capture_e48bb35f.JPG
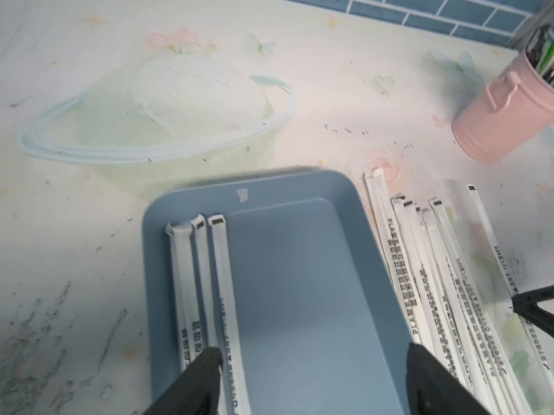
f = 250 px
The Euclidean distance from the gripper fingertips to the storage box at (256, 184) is 0.158 m.
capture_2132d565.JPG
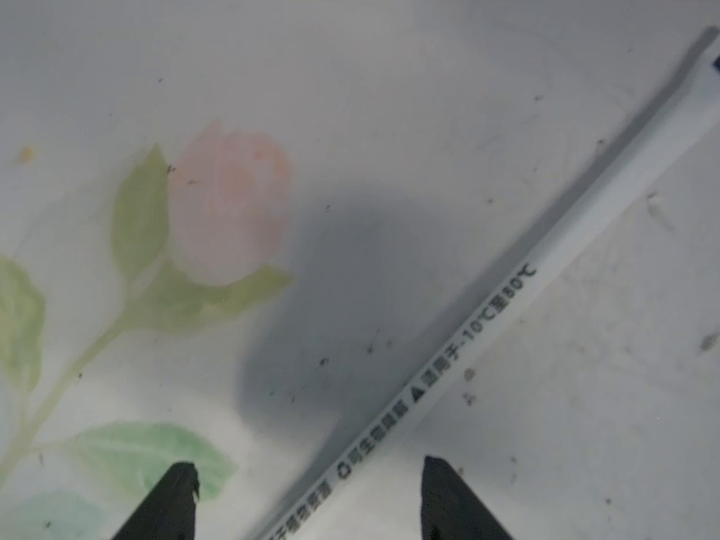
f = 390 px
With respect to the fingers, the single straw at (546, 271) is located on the right.
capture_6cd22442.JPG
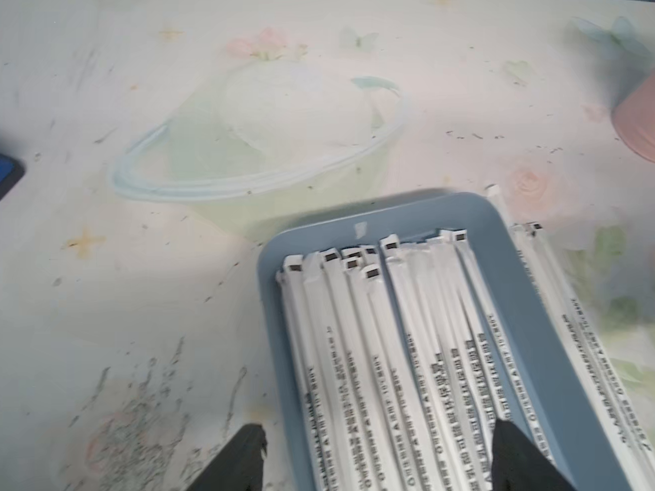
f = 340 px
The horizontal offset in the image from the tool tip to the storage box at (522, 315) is 0.109 m right.
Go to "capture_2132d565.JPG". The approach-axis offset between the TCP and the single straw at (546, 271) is 0.031 m.
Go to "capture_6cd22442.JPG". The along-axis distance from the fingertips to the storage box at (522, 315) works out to 0.137 m.
